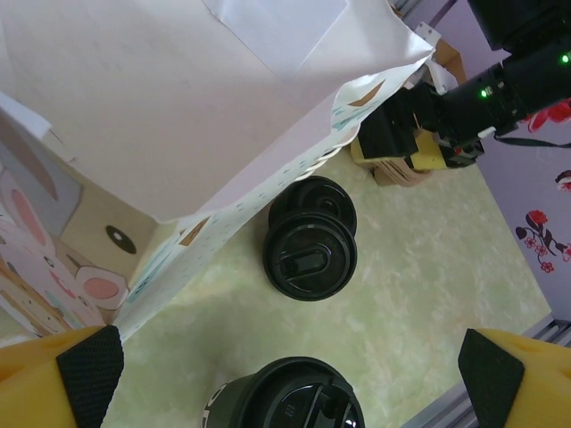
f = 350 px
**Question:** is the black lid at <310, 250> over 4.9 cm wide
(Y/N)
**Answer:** Y

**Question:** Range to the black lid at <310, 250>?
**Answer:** 31.7 cm

